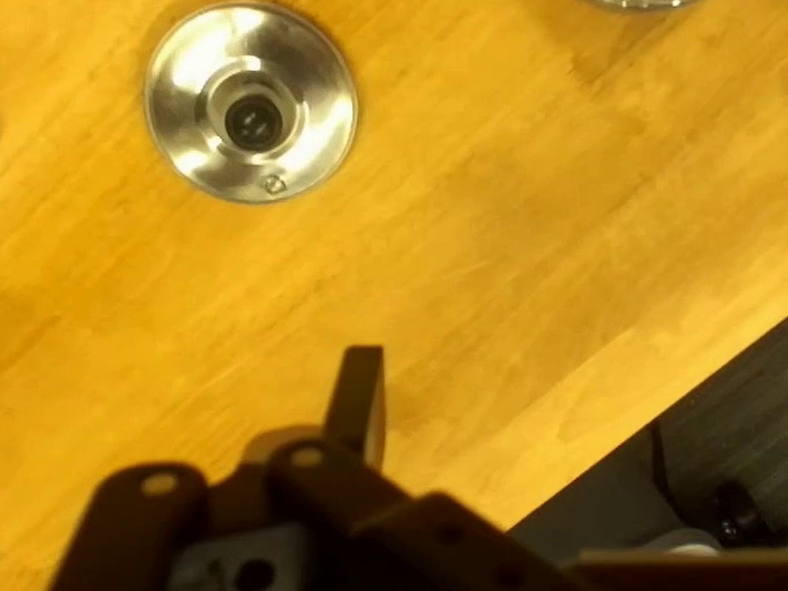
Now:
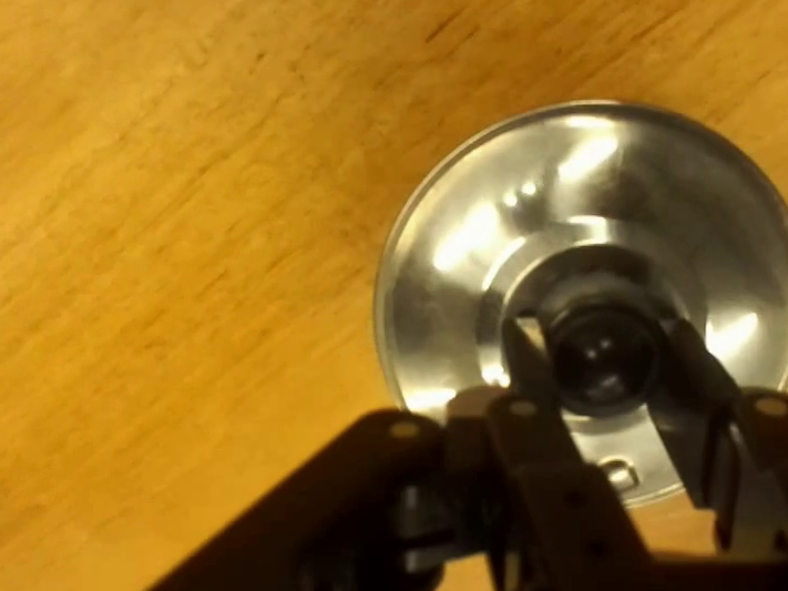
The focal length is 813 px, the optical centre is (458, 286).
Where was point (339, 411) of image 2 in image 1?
[244, 232]
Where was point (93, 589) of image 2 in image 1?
[97, 368]
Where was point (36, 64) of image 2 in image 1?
[31, 34]
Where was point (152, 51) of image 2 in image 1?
[105, 21]
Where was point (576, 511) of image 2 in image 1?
on the gripper
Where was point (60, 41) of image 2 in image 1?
[46, 19]
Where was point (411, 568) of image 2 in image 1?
on the gripper
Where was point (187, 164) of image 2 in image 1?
[134, 88]
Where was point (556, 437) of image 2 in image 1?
on the gripper
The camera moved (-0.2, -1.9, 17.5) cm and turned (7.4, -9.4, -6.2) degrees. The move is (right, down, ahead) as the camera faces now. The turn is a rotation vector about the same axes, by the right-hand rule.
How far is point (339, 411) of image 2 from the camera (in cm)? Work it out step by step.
In image 1: (244, 232)
Lens distortion: small
Without the rotation = (244, 232) rotated by (-7.4, 9.4, 6.2) degrees = (383, 322)
Shift in y = 322 − 411 = -89 px
Pixels from centre = 322 − 286 = 36 px
Depth = (focal length × move down − pixels from centre × move ahead) ÷ shift = (813 × (-1.9) − 36 × 17.5) ÷ (-89) = (-1544.7 − 630) ÷ (-89) = -2174.7 ÷ (-89) = 24.4 cm
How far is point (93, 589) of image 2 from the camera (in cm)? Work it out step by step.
In image 1: (97, 368)
Lens distortion: small
Without the rotation = (97, 368) rotated by (-7.4, 9.4, 6.2) degrees = (230, 437)
Shift in y = 437 − 589 = -152 px
Pixels from centre = 437 − 286 = 151 px
Depth = (focal length × move down − pixels from centre × move ahead) ÷ shift = (813 × (-1.9) − 151 × 17.5) ÷ (-152) = (-1544.7 − 2642.5) ÷ (-152) = -4187.2 ÷ (-152) = 27.5 cm
